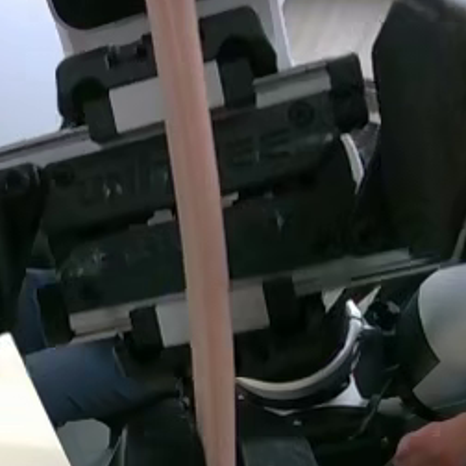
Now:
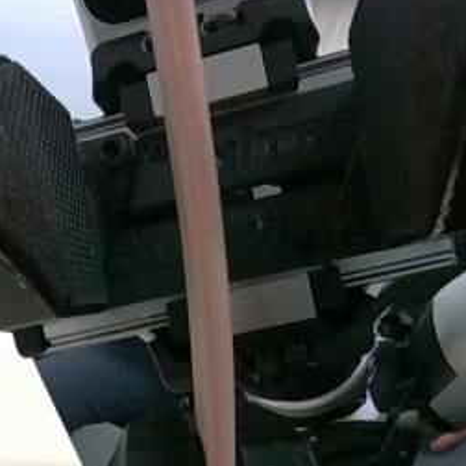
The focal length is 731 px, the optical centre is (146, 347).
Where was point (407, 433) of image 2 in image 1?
[390, 419]
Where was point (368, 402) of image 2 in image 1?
[352, 387]
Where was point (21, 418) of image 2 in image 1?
[5, 408]
